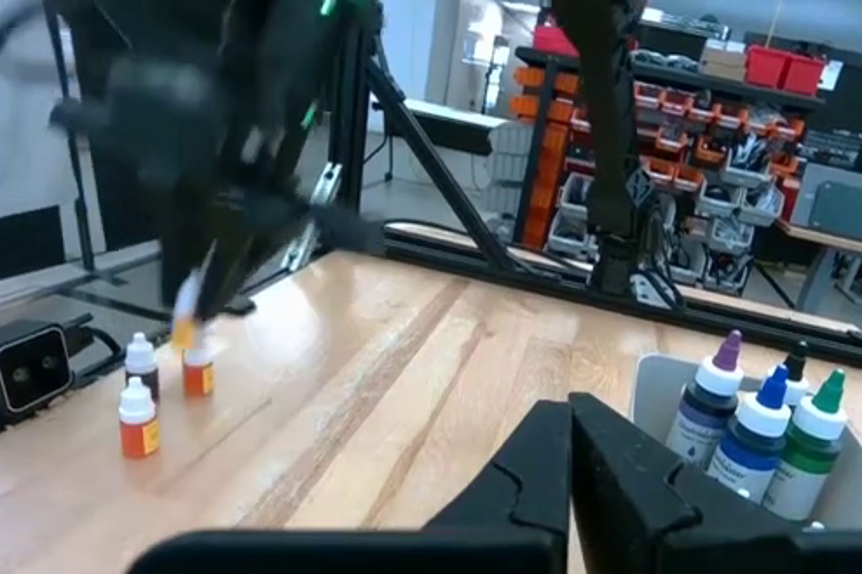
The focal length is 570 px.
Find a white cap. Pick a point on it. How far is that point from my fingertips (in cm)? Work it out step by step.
Where the fingertips would meet: pixel (567, 413), depth ≈ 10.9 cm
White cap: pixel (138, 409), depth ≈ 32.2 cm
Forward = object depth − fingertip depth = 32.2 − 10.9 = 21.3 cm
Right of the fingertips ≈ -22.6 cm
Down from the fingertips ≈ 3.5 cm
Total distance = √(forward² + right² + down²) = √(21.3² + (-22.6)² + 3.5²) = 31.3 cm
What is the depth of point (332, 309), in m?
0.565
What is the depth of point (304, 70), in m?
0.293
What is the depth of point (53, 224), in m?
2.235
